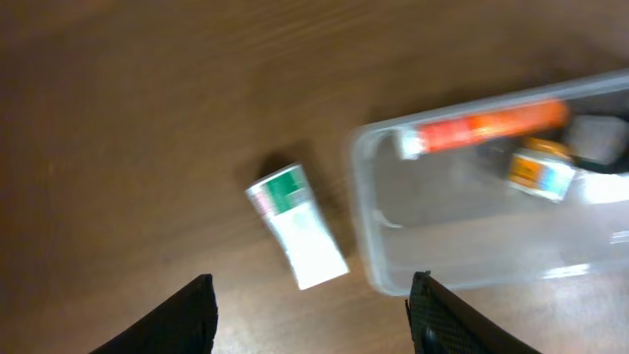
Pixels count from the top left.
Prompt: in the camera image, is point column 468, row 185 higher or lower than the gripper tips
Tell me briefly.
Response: In the camera image, point column 468, row 185 appears higher than the gripper tips.

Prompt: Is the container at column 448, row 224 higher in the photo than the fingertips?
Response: Yes.

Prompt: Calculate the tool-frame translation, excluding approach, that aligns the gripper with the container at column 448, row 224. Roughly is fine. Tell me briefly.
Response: Go 14 centimetres right and 12 centimetres down.

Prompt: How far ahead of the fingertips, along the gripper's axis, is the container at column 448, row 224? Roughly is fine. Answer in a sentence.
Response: The along-axis distance from the fingertips to the container at column 448, row 224 works out to 20 centimetres.

